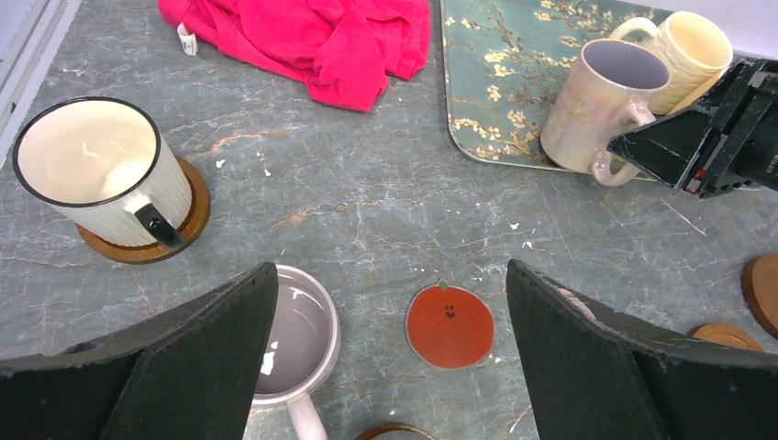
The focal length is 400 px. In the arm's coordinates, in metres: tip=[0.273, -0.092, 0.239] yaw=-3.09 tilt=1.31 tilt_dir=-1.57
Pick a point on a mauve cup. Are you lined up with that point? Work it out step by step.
Mauve cup: at (304, 344)
Going straight down, the gripper lands at: (343, 345)
Error right in the image ≈ -0.035 m
Error up in the image ≈ 0.000 m
Image right, in the arm's axes = (cos(yaw), sin(yaw)) = (cos(-3.09), sin(-3.09)) = (-0.999, -0.052)
Image up, in the arm's axes = (-sin(yaw), cos(yaw)) = (0.052, -0.999)
Move = error right · image right + error up · image up = -0.035 · (-0.999, -0.052) + 0.000 · (0.052, -0.999) = (0.035, 0.002) m
Goal = tip + move = (0.273, -0.092) + (0.035, 0.002) = (0.308, -0.090) m
Distance to move = √(0.035² + 0.002²) = 0.035 m
Lined up (within 0.02 m)? 0.035 ≥ 0.02, so no
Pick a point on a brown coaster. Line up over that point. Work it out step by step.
Brown coaster: at (144, 254)
Going straight down, the gripper lands at: (343, 345)
Error right in the image ≈ -0.176 m
Error up in the image ≈ 0.070 m
Image right, in the arm's axes = (cos(yaw), sin(yaw)) = (cos(-3.09), sin(-3.09)) = (-0.999, -0.052)
Image up, in the arm's axes = (-sin(yaw), cos(yaw)) = (0.052, -0.999)
Move = error right · image right + error up · image up = -0.176 · (-0.999, -0.052) + 0.070 · (0.052, -0.999) = (0.179, -0.061) m
Goal = tip + move = (0.273, -0.092) + (0.179, -0.061) = (0.452, -0.153) m
Distance to move = √(0.179² + (-0.061)²) = 0.189 m
Already lined up (within 0.02 m)? 0.189 ≥ 0.02, so no
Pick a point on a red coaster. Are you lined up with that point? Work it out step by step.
Red coaster: at (450, 321)
Going straight down, the gripper lands at: (343, 345)
Error right in the image ≈ 0.099 m
Error up in the image ≈ 0.024 m
Image right, in the arm's axes = (cos(yaw), sin(yaw)) = (cos(-3.09), sin(-3.09)) = (-0.999, -0.052)
Image up, in the arm's axes = (-sin(yaw), cos(yaw)) = (0.052, -0.999)
Move = error right · image right + error up · image up = 0.099 · (-0.999, -0.052) + 0.024 · (0.052, -0.999) = (-0.098, -0.029) m
Goal = tip + move = (0.273, -0.092) + (-0.098, -0.029) = (0.175, -0.121) m
Distance to move = √((-0.098)² + (-0.029)²) = 0.102 m
Lined up (within 0.02 m)? 0.102 ≥ 0.02, so no
